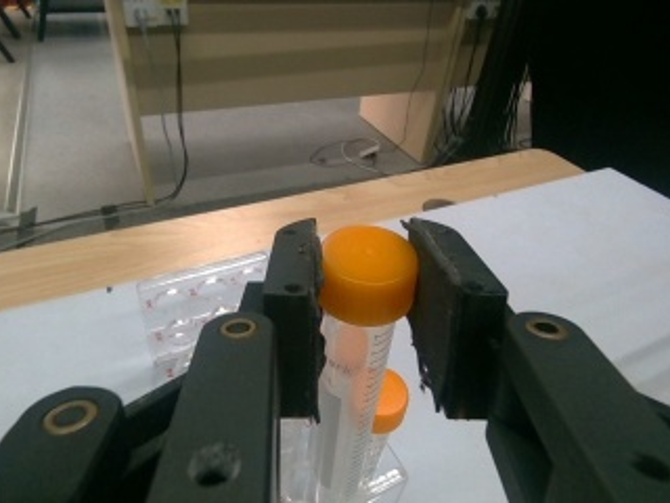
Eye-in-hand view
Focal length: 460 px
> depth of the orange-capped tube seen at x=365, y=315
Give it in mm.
roughly 95 mm
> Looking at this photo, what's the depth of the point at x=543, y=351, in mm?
roughly 67 mm
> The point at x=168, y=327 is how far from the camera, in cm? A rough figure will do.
roughly 23 cm
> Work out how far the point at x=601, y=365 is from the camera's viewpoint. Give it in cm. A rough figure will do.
roughly 6 cm
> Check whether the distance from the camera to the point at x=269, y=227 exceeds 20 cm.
yes
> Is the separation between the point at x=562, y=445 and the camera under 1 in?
no
